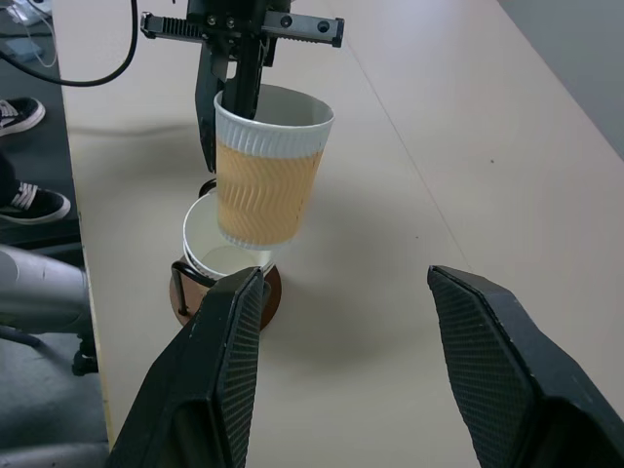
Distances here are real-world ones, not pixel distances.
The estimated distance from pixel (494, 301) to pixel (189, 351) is 2.3 inches.
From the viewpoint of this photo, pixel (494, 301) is 3.0 inches away.
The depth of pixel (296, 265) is 15.7 inches.
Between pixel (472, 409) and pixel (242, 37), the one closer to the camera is pixel (472, 409).
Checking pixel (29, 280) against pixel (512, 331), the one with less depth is pixel (512, 331).
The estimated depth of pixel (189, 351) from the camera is 2.6 inches.
